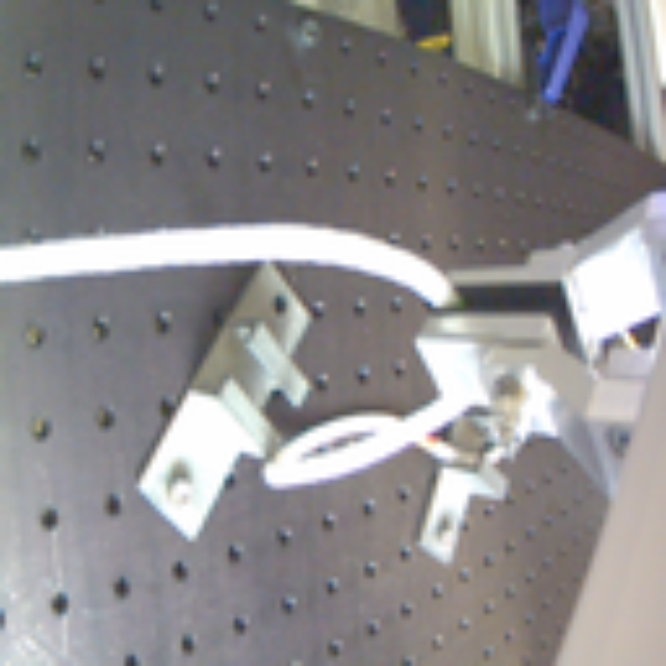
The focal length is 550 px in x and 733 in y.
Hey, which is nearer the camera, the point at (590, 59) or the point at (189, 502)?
The point at (189, 502).
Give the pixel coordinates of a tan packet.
Tan packet not visible.
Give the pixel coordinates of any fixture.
(231, 398)
